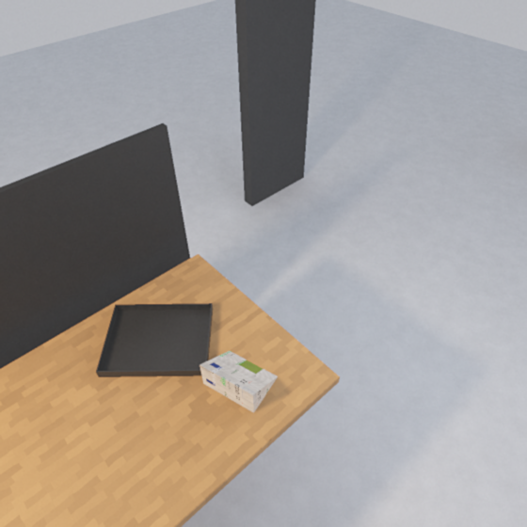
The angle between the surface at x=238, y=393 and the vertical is 0°.
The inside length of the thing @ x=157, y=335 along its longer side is 0.265 m.
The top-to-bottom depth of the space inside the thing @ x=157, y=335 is 0.023 m.
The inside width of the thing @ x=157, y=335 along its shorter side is 0.206 m.
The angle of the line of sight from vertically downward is 44°.
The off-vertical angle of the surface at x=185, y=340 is 90°.
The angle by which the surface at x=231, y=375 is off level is 37°.
